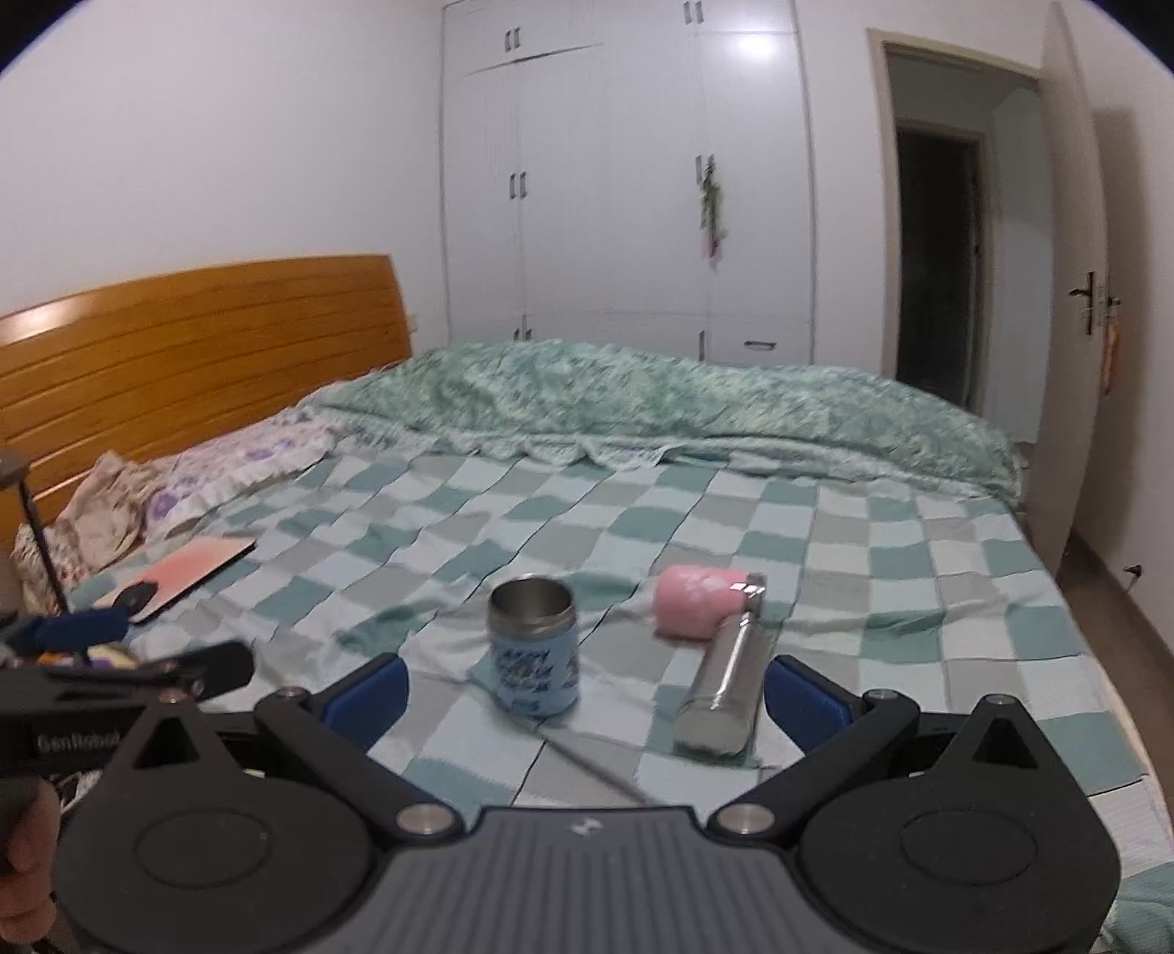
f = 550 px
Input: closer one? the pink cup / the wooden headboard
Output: pink cup
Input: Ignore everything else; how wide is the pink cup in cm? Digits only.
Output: 9.3
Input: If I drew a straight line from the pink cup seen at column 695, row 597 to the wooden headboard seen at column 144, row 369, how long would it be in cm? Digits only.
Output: 147.8
